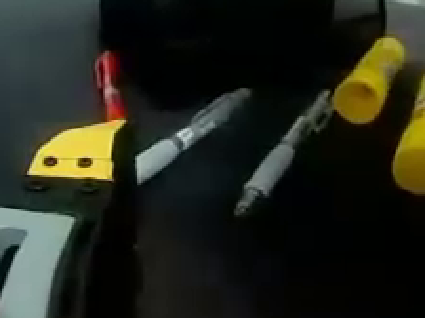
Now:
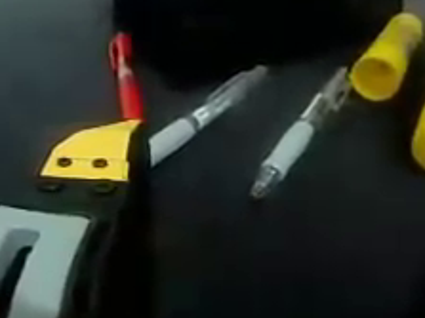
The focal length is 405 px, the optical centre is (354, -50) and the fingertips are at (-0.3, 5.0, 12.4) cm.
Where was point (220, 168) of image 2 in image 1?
[203, 189]
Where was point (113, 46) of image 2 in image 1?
[99, 65]
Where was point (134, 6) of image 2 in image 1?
[120, 25]
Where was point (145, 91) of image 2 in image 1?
[131, 111]
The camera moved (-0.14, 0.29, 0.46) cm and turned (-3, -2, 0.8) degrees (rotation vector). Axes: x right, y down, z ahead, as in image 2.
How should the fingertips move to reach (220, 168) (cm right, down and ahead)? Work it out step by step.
In image 1: (203, 189)
Lens distortion: too large to triangulate
Depth ~ 14.7 cm
Right of the camera ~ -5.7 cm
Down from the camera ~ 9.2 cm
Offset = (right, down, depth) - fingertips = (-5.7, 9.2, 14.7) - (-0.3, 5.0, 12.4) = (-5.4, 4.2, 2.3) cm
Between the fingers? no
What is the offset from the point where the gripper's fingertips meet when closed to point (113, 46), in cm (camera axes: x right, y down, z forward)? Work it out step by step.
In image 1: (99, 65)
Lens distortion: too large to triangulate
Depth ~ 23.9 cm
Right of the camera ~ -16.7 cm
Down from the camera ~ 6.6 cm
Offset = (right, down, depth) - fingertips = (-16.7, 6.6, 23.9) - (-0.3, 5.0, 12.4) = (-16.4, 1.6, 11.5) cm
Between the fingers? no
